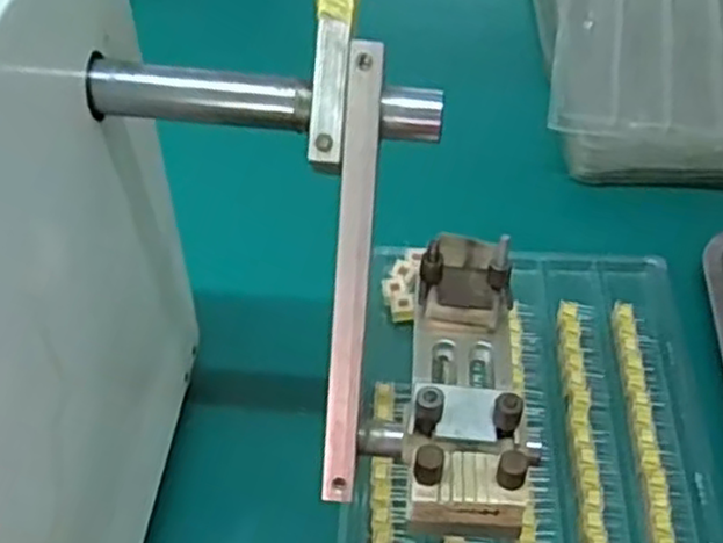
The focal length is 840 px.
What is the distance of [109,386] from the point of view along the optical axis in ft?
1.178

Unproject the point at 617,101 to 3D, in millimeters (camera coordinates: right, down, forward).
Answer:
(182, -120, 590)

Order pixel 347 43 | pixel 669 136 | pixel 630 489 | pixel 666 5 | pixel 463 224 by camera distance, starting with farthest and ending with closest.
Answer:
pixel 463 224 > pixel 666 5 > pixel 669 136 > pixel 630 489 > pixel 347 43

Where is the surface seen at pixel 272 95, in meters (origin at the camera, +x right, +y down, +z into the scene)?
(-0.032, -0.064, 0.314)

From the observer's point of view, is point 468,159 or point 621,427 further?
point 468,159

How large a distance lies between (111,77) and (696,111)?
420mm

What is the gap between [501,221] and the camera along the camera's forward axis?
797mm

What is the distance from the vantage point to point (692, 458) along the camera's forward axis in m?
0.461

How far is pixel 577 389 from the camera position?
0.486 metres

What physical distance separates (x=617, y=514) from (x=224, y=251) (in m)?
0.386

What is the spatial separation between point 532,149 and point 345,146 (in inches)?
20.34

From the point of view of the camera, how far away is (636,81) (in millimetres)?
603

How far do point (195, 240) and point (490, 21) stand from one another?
356 mm

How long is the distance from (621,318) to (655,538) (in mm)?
146

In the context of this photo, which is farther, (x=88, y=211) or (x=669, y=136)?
(x=669, y=136)

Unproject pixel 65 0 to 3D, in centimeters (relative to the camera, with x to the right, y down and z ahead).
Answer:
(-9.9, -9.1, 29.7)

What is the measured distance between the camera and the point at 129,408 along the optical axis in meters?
0.393

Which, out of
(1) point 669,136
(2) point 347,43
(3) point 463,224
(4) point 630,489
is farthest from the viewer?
(3) point 463,224

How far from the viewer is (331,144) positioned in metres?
0.308

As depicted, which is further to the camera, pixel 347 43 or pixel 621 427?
pixel 621 427

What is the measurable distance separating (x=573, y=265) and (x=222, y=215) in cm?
29.7

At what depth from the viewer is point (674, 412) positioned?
48.5cm

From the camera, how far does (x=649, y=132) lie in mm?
575
